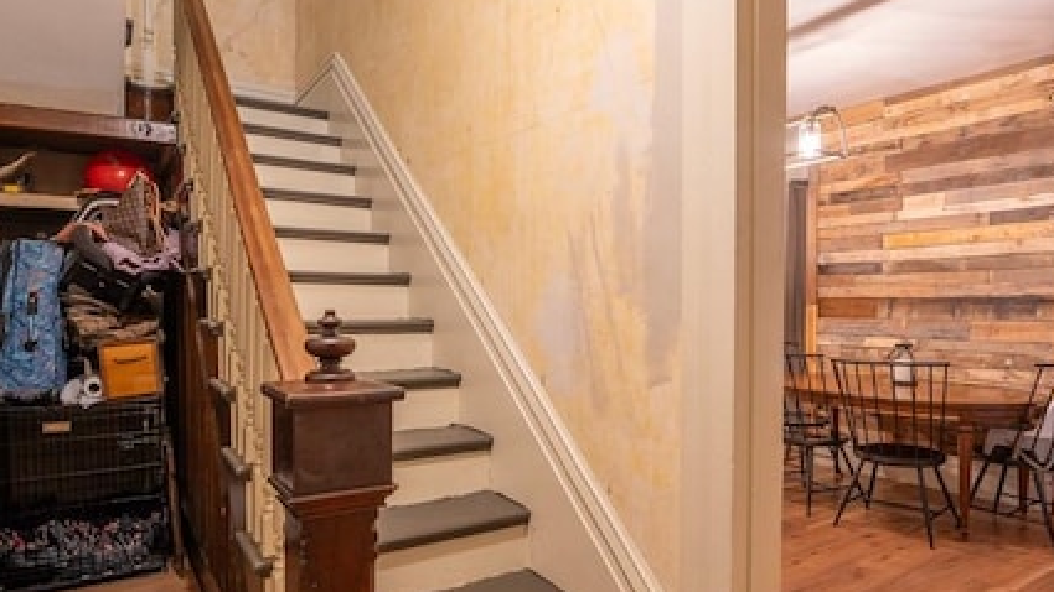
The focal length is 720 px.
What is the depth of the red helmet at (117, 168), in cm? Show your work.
Edges: (83, 171), (151, 171)
Real size ≈ 31.0 cm
Size in pixels = 151 - 83 = 68 px
Distance = focal length · real size / size in pixels = 720 · 31.0 / 68 = 328.2 cm
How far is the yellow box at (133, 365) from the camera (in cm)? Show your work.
Edges: (98, 369), (161, 369)
Real size ≈ 25.8 cm
Size in pixels = 161 - 98 = 63 px
Distance = focal length · real size / size in pixels = 720 · 25.8 / 63 = 294.9 cm
